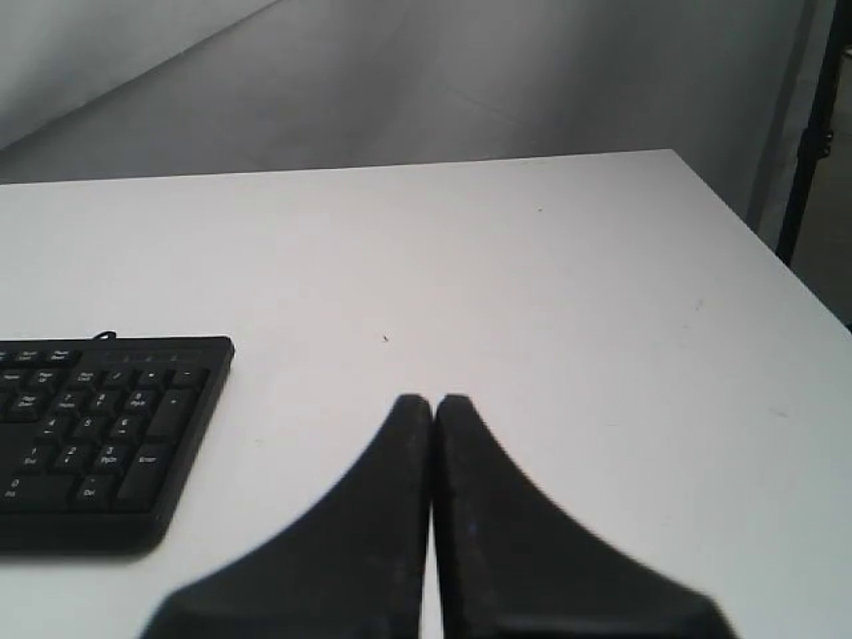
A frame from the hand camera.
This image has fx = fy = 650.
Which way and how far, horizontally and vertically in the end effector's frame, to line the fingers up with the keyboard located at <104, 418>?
left 16.3 cm, then down 10.5 cm
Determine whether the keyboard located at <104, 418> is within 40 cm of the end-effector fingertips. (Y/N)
Y
